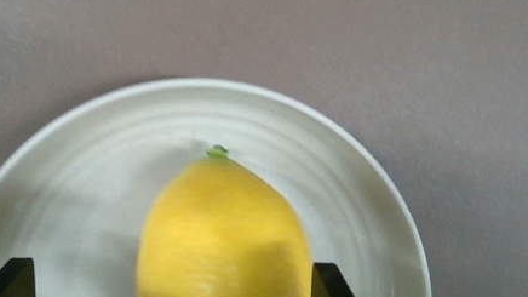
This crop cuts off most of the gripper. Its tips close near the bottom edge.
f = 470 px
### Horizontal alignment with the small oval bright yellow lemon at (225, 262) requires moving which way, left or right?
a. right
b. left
a. right

